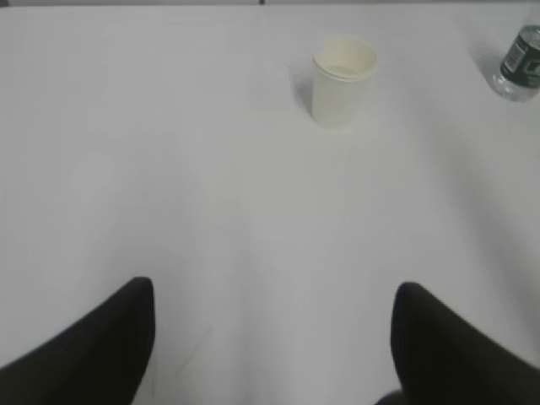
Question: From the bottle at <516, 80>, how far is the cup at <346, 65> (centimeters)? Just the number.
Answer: 23

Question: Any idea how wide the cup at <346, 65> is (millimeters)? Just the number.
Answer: 59

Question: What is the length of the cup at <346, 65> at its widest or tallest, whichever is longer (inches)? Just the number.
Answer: 4

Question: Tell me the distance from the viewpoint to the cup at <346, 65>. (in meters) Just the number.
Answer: 0.49

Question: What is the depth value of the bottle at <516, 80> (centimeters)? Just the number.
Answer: 54

